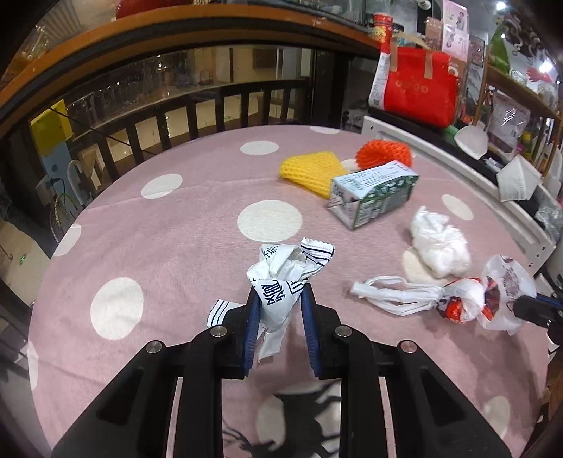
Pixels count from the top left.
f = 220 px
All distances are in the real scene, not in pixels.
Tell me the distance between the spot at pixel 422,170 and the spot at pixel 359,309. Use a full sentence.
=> The distance from the spot at pixel 422,170 to the spot at pixel 359,309 is 34.8 centimeters.
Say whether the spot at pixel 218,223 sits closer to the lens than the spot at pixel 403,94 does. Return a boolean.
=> True
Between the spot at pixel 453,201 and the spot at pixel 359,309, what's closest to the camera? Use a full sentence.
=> In the depth comparison of the spot at pixel 453,201 and the spot at pixel 359,309, the closer one is the spot at pixel 359,309.
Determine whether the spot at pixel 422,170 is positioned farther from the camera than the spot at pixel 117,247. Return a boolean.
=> True
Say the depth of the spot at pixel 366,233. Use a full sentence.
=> Relative to the camera, the spot at pixel 366,233 sits at a depth of 22.7 centimeters.
